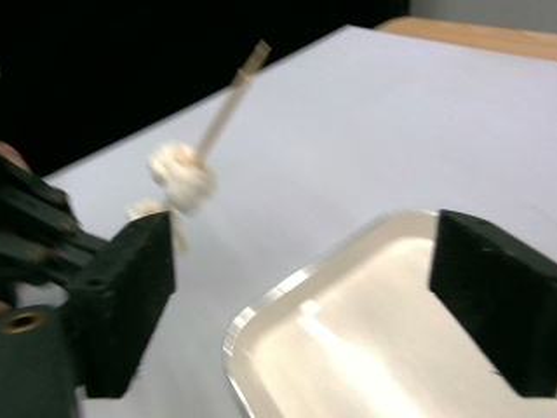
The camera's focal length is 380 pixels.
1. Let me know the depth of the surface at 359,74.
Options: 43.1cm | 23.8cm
43.1cm
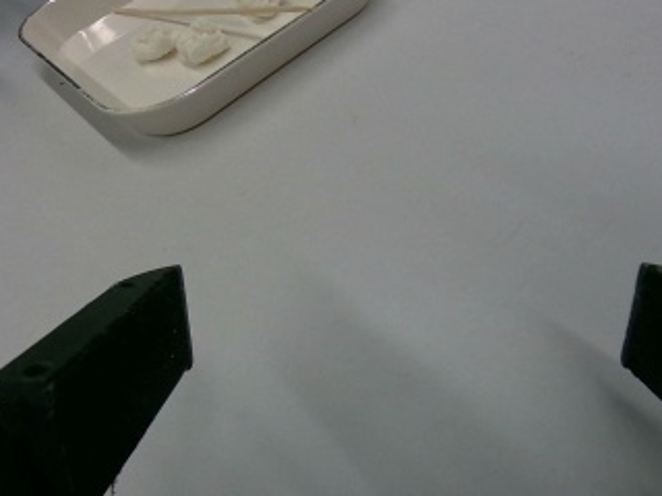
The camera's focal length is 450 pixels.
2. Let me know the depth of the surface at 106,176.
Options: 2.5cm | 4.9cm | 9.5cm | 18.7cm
18.7cm
